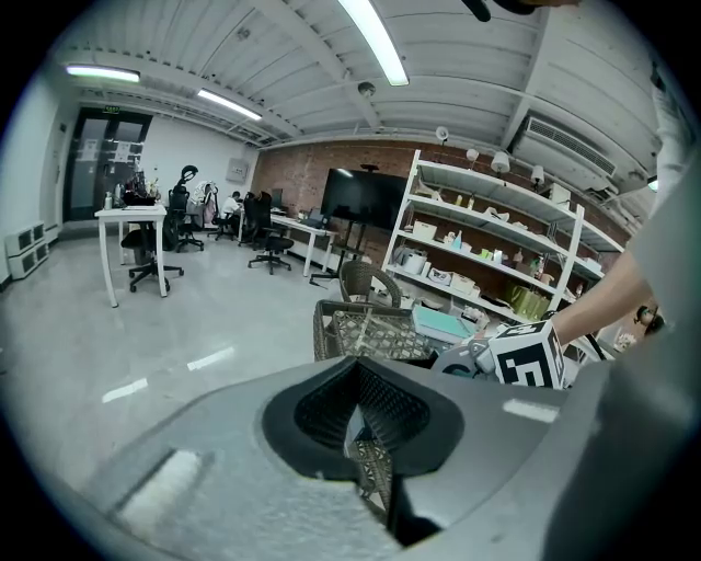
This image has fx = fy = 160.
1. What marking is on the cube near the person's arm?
It has a black and white square marker pattern on it.
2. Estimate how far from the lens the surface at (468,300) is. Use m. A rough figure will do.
1.7 m
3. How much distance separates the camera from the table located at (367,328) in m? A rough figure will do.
0.5 m
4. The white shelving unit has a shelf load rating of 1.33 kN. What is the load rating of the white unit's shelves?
The shelf load rating is 1.33 kN.
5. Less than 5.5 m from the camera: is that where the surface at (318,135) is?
Yep
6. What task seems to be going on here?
Someone seems to be handling a gripper device near a small table, but the exact task isn't clear.
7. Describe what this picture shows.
A fisheye view over a grey gripper shows a bright office with desks, rolling chairs, a large dark screen, a brick wall and white shelves full of items.
